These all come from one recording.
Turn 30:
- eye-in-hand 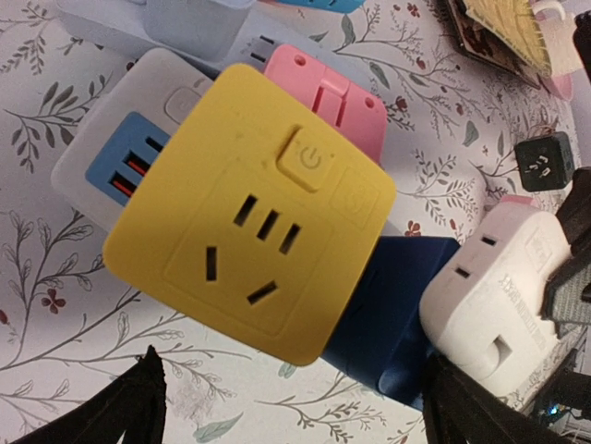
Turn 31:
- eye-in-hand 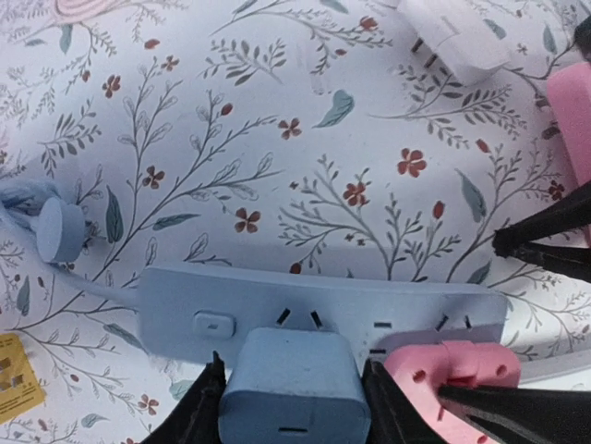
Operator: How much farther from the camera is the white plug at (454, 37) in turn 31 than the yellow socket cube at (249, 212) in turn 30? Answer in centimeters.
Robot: 6.4 centimeters.
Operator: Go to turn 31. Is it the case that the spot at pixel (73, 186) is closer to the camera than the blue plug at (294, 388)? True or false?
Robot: False.
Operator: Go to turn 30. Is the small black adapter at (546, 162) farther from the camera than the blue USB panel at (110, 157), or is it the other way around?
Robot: The small black adapter.
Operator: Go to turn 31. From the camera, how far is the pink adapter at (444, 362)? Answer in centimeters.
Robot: 10.5 centimeters.
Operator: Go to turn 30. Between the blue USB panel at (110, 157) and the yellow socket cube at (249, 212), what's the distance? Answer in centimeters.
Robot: 7.6 centimeters.
